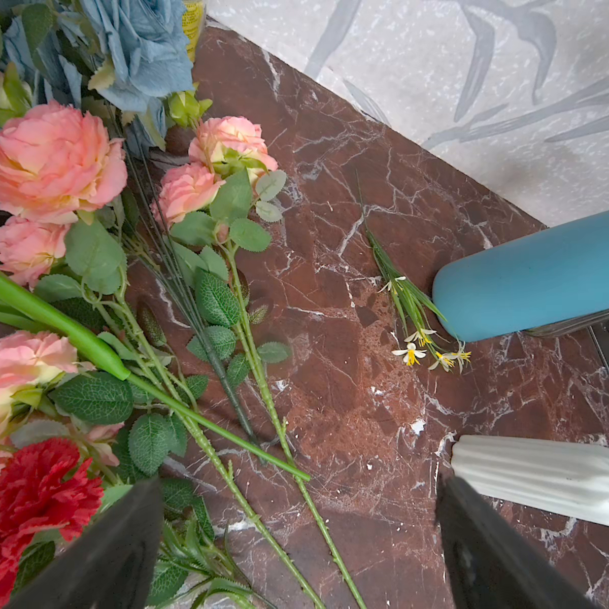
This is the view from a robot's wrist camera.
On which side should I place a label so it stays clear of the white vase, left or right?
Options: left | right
left
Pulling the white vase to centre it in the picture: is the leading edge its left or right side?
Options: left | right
left
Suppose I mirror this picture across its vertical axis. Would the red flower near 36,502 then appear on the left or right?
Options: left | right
right
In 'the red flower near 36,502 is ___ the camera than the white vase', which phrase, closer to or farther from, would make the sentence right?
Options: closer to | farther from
closer to
